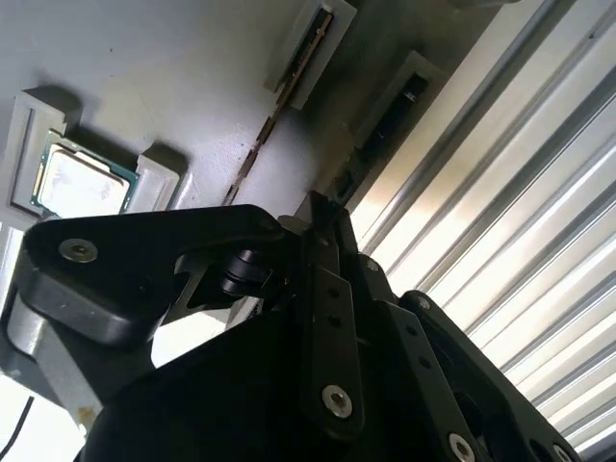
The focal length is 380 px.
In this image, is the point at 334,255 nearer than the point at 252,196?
Yes

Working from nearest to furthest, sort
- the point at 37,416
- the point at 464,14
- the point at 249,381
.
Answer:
the point at 249,381 → the point at 464,14 → the point at 37,416

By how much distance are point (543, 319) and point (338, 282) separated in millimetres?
168

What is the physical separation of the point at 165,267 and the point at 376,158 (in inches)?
4.03

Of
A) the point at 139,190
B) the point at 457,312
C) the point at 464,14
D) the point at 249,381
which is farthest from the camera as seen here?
the point at 457,312

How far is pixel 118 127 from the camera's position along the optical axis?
15.4 cm

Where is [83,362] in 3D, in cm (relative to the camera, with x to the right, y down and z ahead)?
(-3.8, 2.3, 6.5)

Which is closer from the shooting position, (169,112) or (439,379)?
(439,379)

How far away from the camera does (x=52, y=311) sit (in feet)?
0.223

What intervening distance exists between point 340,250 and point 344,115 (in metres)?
0.059

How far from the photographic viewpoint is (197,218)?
9.8 cm

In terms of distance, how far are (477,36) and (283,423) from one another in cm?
14.3

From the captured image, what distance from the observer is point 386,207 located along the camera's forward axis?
0.583 feet

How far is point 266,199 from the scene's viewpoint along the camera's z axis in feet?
0.553

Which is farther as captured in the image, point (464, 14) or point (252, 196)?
point (252, 196)

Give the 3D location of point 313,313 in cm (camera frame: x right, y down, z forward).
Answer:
(0.1, 1.8, 8.1)

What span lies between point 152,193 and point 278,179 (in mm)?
53

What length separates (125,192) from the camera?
0.156 m

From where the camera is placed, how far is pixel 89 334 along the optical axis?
0.068 metres

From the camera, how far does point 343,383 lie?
0.220 ft

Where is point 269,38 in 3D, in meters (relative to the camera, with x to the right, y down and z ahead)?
(-0.014, -0.070, 0.138)

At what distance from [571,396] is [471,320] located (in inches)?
3.82

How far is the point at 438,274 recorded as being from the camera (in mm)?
195
